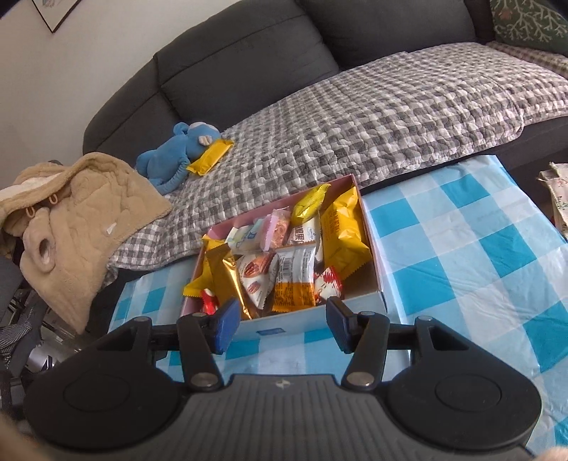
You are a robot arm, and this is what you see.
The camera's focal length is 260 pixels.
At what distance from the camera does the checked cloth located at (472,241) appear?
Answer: Around 24.4 centimetres.
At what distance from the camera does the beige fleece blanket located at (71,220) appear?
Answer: Around 66.0 centimetres.
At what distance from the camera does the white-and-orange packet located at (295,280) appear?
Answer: Around 27.0 centimetres.
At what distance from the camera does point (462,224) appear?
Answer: Around 26.5 centimetres.
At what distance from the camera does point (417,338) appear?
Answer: Around 7.3 centimetres.
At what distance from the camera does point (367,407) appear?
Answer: Around 4.6 centimetres.
